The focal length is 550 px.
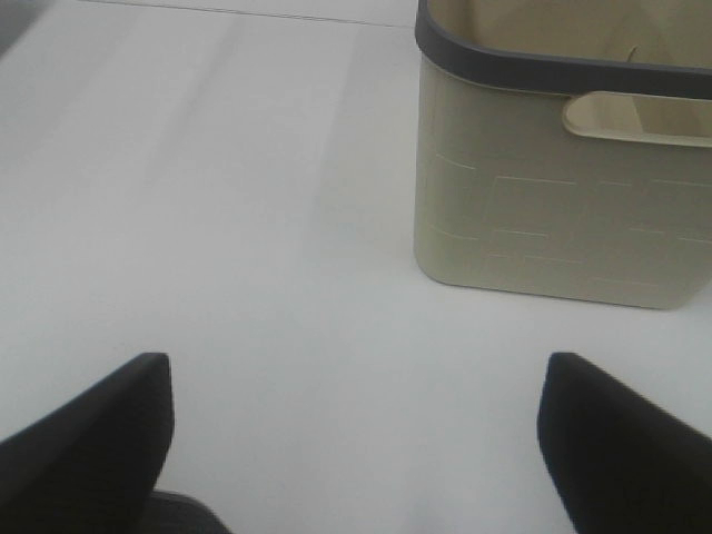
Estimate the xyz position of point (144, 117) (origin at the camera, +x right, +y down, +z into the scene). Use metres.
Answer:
(-0.214, -0.131, 0.562)

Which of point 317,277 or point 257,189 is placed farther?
point 257,189

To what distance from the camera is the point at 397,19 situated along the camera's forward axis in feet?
2.281

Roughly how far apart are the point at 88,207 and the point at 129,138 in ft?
0.307

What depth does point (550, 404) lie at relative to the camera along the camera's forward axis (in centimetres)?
11.6

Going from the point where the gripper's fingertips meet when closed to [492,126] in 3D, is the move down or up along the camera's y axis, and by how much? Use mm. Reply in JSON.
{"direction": "up", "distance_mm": 97}

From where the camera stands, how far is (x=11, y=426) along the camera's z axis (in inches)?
14.10

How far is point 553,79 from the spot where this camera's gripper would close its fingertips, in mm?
213

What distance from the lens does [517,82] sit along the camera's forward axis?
0.276 metres

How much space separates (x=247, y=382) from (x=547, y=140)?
24.5cm

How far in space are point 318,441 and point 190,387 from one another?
0.095m

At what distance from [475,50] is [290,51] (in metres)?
0.416

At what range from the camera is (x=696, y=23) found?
0.437 metres

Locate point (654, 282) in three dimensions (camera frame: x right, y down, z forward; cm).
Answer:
(20.7, 2.4, 39.0)

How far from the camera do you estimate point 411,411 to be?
0.368m

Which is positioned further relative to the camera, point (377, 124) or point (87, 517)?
point (377, 124)

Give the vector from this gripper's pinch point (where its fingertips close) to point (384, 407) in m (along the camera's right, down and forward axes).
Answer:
(0.018, 0.075, 0.249)

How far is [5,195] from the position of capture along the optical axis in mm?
488

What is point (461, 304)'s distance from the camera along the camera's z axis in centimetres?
42.3

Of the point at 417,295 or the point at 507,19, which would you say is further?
the point at 507,19

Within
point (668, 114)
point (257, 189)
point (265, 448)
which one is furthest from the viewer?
point (257, 189)

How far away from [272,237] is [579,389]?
0.379 metres

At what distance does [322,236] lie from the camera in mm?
465

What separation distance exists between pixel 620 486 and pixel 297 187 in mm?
433

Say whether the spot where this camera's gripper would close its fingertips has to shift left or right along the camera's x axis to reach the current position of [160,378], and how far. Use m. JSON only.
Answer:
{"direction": "left", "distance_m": 0.039}

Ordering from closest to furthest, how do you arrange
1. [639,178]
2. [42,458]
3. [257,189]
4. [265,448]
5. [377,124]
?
1. [42,458]
2. [639,178]
3. [265,448]
4. [257,189]
5. [377,124]

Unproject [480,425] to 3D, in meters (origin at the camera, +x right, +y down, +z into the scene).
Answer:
(0.080, 0.115, 0.363)
